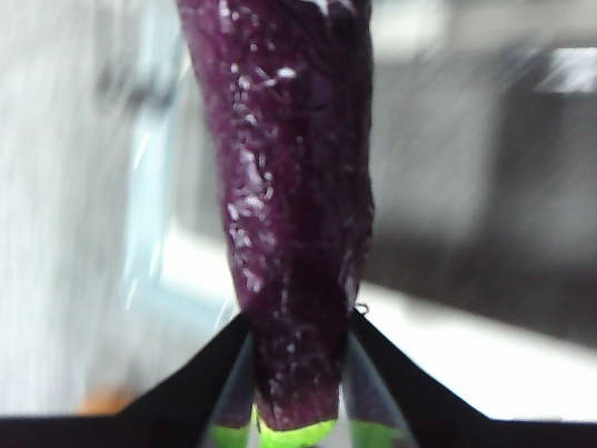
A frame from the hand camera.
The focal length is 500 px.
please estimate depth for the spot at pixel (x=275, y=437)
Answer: 13 centimeters
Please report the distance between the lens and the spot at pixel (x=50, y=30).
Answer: 40 centimeters
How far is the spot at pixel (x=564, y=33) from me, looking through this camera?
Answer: 18 centimeters
